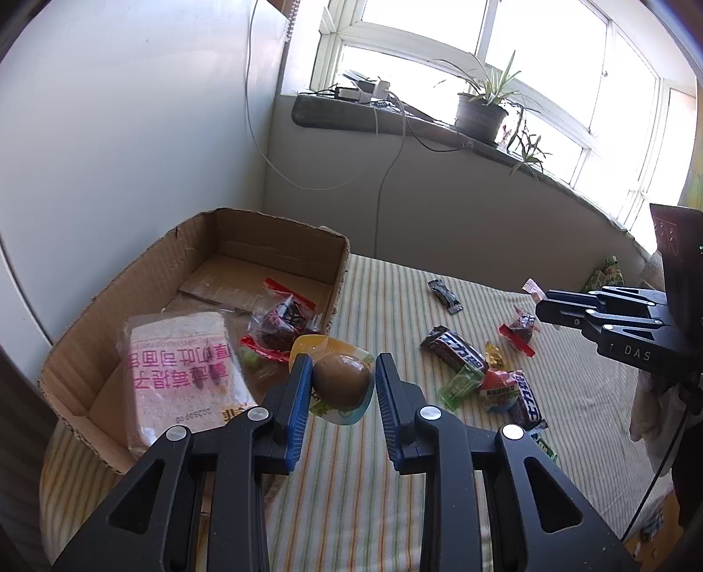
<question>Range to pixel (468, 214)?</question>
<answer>26.4 in</answer>
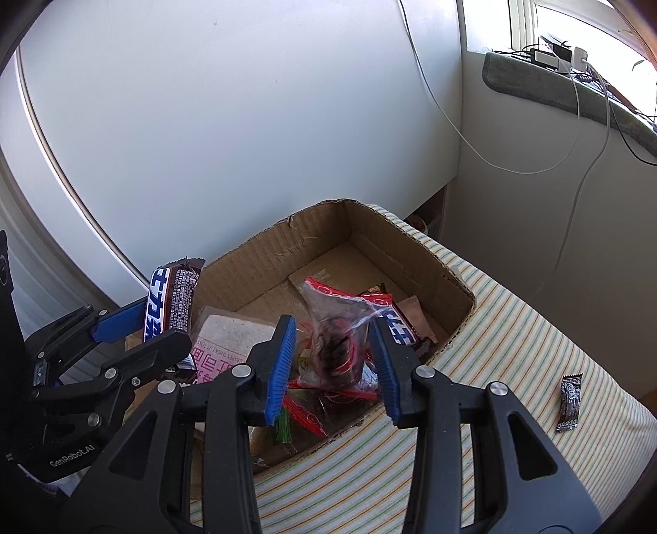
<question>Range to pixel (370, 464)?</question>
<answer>5.5 in</answer>
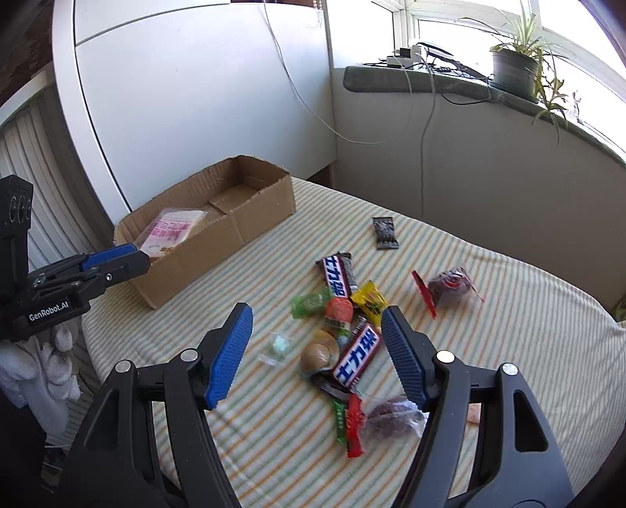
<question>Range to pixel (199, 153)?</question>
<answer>16.0 in</answer>
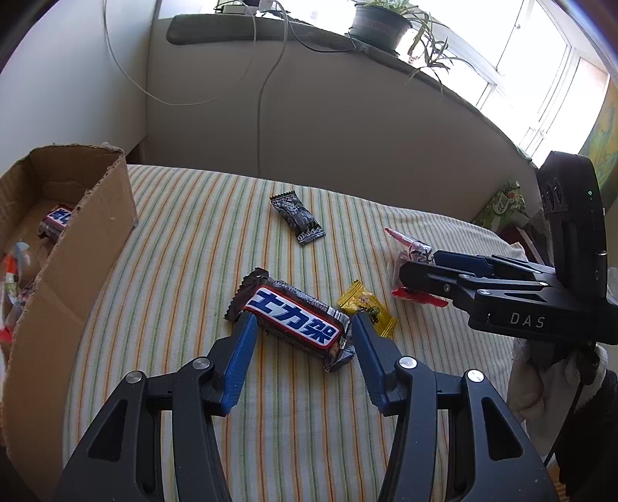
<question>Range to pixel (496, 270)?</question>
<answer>6.1 in</answer>
